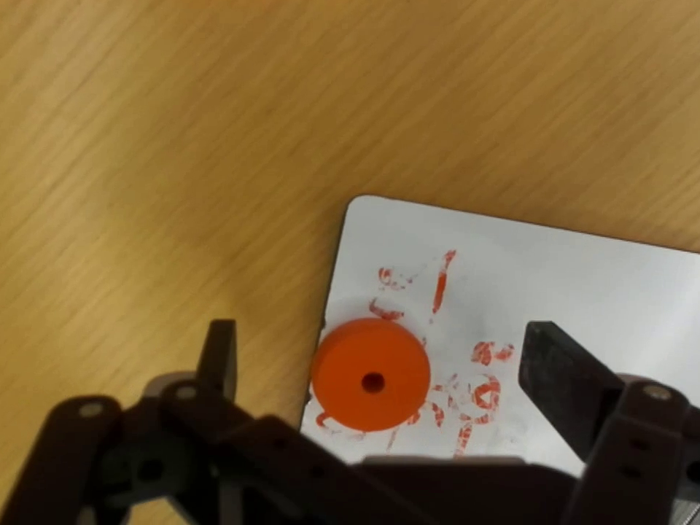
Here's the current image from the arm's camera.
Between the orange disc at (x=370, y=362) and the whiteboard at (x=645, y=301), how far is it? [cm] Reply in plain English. My estimate is 9.2 centimetres.
